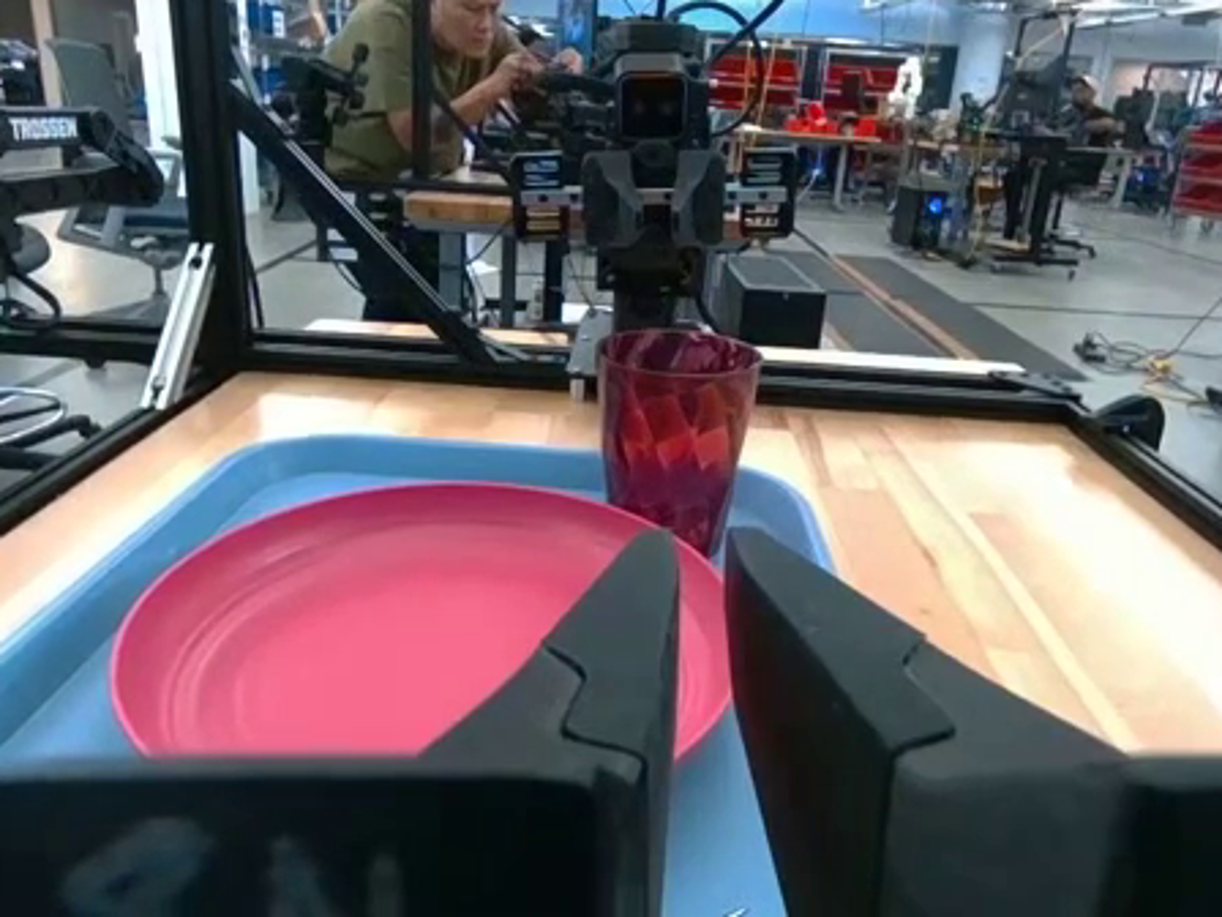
Length of the cup in inches?
4.2

Tell me how wide the cup is. Measure in inches.
2.8

